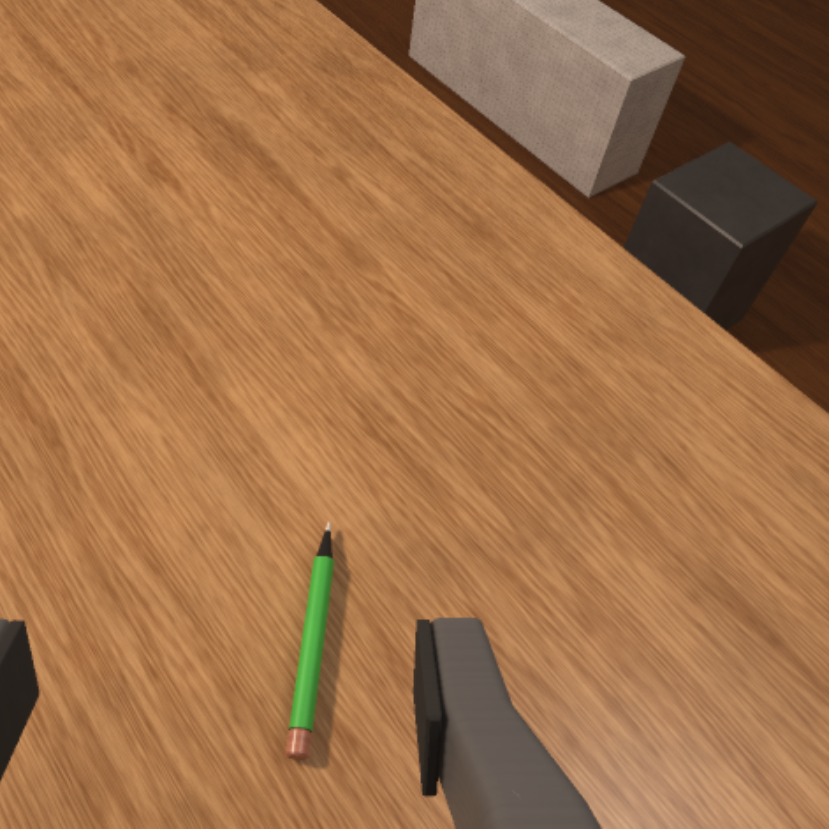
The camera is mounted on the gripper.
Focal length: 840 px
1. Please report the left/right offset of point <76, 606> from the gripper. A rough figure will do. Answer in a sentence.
Compared with the fingertips, point <76, 606> sits off to the side by 4 inches to the left.
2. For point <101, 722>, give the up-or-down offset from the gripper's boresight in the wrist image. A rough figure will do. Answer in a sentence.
Relative to where the jaws point in the wrist view, point <101, 722> is 7 inches down.
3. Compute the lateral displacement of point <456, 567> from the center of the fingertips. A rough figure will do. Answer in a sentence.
The arm's lateral step to align the jaws with point <456, 567> is 3 inches to the right.
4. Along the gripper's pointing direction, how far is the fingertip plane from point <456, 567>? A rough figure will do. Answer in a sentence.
The remaining forward travel before the fingers are even with point <456, 567> is 8 inches.
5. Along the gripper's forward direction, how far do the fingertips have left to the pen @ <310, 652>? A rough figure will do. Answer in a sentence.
To be level with the pen @ <310, 652>, the gripper must still advance 7 inches.
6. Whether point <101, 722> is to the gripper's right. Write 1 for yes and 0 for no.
0
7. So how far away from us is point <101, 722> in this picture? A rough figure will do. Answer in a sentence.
The z-distance from the camera to point <101, 722> is 13 inches.
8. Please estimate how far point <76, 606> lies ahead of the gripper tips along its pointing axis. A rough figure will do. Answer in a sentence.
The forward distance from the fingertips along the tool axis to point <76, 606> is 7 inches.
